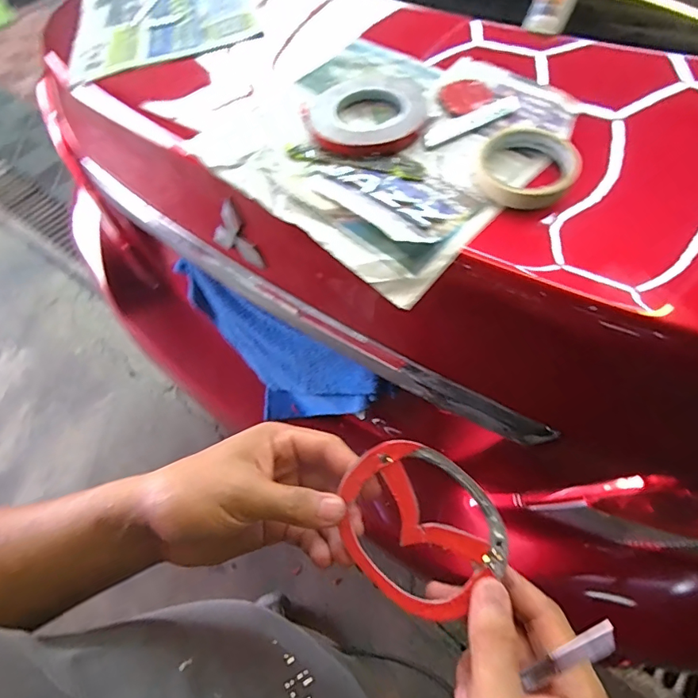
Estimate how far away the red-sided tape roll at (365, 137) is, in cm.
50.5
